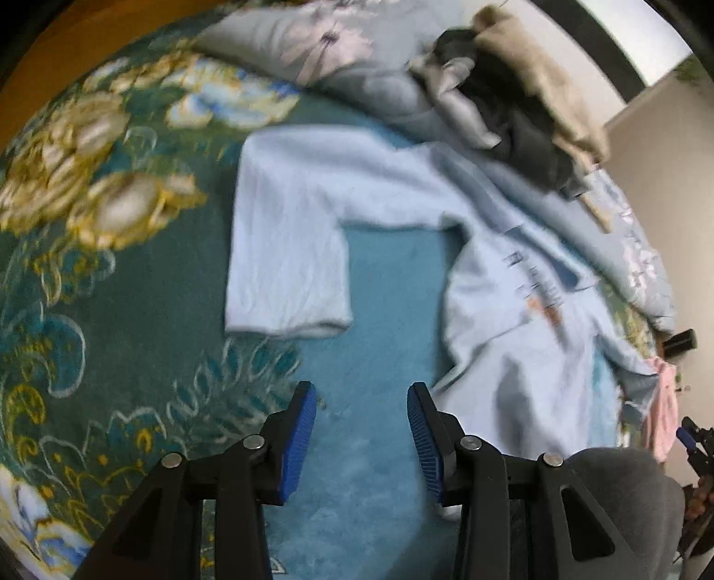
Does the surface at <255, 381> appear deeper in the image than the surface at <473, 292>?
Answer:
No
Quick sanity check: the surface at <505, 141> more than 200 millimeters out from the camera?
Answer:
Yes
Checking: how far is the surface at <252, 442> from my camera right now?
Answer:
71 millimeters
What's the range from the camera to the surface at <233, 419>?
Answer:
149 millimeters
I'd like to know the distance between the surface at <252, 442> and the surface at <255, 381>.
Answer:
100 millimeters
